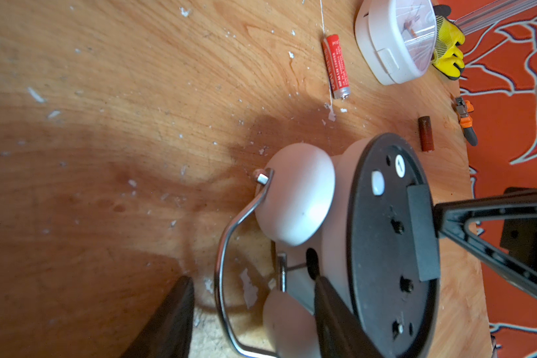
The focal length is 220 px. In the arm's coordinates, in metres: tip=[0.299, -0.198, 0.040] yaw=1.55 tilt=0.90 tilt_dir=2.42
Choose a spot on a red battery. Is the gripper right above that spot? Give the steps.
Red battery: at (337, 67)
Where the gripper would land: (230, 274)
Gap right in the picture ~ 0.090 m
Gap up in the picture ~ 0.138 m
Picture right, in the arm's axes = (cos(yaw), sin(yaw)) = (cos(1.55), sin(1.55)) = (0.021, 1.000)
Picture up, in the arm's axes = (-sin(yaw), cos(yaw)) = (-1.000, 0.021)
Move = gap right * picture right + gap up * picture up = 0.090 * (0.021, 1.000) + 0.138 * (-1.000, 0.021) = (-0.136, 0.093) m
New position = tip + move = (0.299, -0.198) + (-0.136, 0.093) = (0.163, -0.105) m
Distance to move = sqrt((-0.136)**2 + 0.093**2) = 0.165 m
Lined up (within 0.02 m)? 0.165 >= 0.02, so no
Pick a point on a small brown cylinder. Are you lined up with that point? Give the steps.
Small brown cylinder: at (425, 134)
Where the gripper would land: (230, 274)
Gap right in the picture ~ 0.314 m
Gap up in the picture ~ 0.126 m
Picture right, in the arm's axes = (cos(yaw), sin(yaw)) = (cos(1.55), sin(1.55)) = (0.021, 1.000)
Picture up, in the arm's axes = (-sin(yaw), cos(yaw)) = (-1.000, 0.021)
Move = gap right * picture right + gap up * picture up = 0.314 * (0.021, 1.000) + 0.126 * (-1.000, 0.021) = (-0.119, 0.317) m
New position = tip + move = (0.299, -0.198) + (-0.119, 0.317) = (0.180, 0.119) m
Distance to move = sqrt((-0.119)**2 + 0.317**2) = 0.339 m
Lined up (within 0.02 m)? 0.339 >= 0.02, so no
